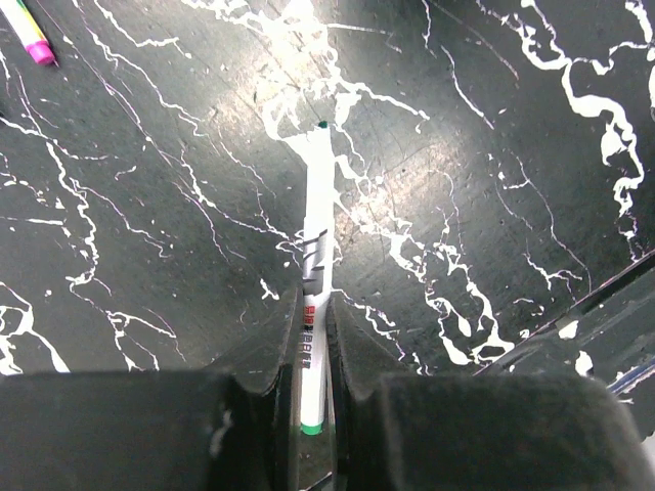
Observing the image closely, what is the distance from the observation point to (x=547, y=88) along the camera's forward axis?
0.736 ft

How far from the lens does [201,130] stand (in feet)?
0.700

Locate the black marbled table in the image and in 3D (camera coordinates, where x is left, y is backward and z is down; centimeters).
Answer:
[491, 153], at (-9.9, -23.1, -5.4)

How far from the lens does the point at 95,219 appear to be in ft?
0.720

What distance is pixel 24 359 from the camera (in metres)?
0.235

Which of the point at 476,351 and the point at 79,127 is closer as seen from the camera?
the point at 79,127

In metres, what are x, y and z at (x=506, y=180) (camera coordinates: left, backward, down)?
(-0.109, -0.235, -0.040)

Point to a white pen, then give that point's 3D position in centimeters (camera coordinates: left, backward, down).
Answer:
[318, 225], at (0.0, -12.6, -0.7)

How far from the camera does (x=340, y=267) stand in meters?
0.239

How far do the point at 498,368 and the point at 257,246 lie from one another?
0.178 m

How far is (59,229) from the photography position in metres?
0.219

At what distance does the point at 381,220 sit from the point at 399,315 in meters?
0.062

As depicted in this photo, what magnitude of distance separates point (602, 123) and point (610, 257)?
84 millimetres

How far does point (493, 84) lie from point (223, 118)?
0.490ft

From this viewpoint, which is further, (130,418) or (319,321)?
(319,321)

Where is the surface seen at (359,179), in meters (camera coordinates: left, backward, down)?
(-0.022, -0.227, -0.039)

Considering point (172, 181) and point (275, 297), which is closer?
point (172, 181)

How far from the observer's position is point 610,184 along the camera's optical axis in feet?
0.792

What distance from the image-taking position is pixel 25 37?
189mm
